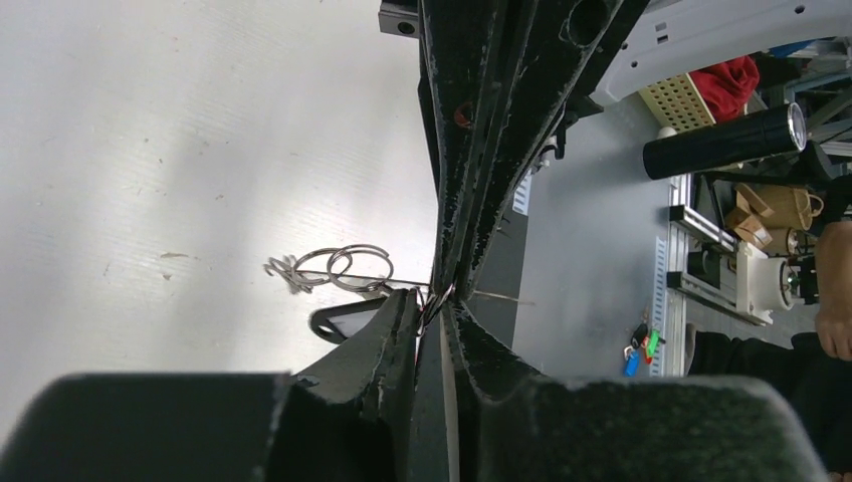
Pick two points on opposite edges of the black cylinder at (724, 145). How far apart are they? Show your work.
Real size ≈ 6.4 cm
Edges: (720, 124), (728, 164)
Apparent size = √((728 − 720)² + (164 − 124)²) = 41 px
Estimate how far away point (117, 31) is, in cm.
31.1
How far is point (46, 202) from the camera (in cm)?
28.0
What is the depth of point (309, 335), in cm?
37.5
